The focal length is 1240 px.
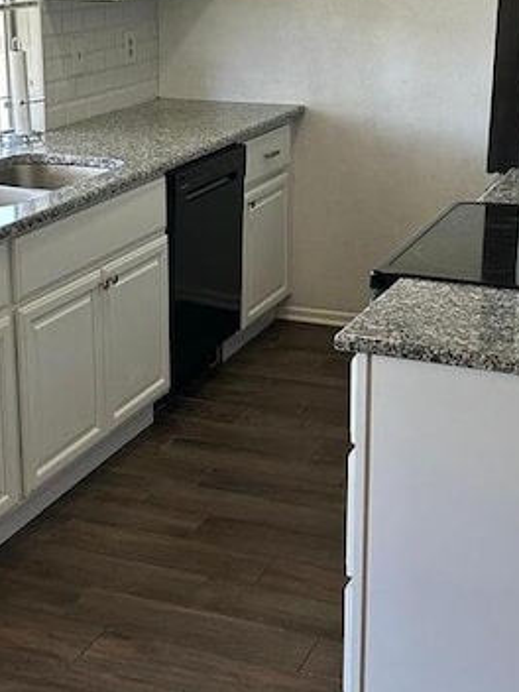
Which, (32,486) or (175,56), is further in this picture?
(175,56)

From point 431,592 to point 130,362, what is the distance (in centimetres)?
172

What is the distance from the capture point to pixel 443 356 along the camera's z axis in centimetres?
219

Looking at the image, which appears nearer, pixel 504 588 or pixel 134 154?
pixel 504 588

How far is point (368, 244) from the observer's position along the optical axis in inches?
196

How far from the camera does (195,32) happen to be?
16.3 ft

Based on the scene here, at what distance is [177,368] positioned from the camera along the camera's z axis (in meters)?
4.19

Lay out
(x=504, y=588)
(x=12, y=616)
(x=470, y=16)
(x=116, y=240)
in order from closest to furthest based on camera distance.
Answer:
1. (x=504, y=588)
2. (x=12, y=616)
3. (x=116, y=240)
4. (x=470, y=16)

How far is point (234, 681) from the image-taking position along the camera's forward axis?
2797mm

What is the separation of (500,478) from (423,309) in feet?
1.23

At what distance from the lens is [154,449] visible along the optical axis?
3980 mm

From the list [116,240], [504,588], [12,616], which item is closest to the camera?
[504,588]

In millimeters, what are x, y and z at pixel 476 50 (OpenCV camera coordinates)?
(814, -1110, 4601)

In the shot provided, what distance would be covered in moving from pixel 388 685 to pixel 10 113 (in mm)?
2433

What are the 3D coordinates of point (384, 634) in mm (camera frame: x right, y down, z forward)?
(237, 545, 2412)

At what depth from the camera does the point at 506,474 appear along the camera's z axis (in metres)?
2.23

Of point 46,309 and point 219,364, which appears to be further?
point 219,364

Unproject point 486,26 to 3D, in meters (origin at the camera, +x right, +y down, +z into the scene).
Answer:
(0.84, -1.19, 4.56)

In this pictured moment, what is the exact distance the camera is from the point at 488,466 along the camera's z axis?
2.24 metres

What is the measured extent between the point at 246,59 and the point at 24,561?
2441 millimetres

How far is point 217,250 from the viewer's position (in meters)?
4.34

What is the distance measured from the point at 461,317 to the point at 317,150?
106 inches

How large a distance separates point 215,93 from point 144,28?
388 mm
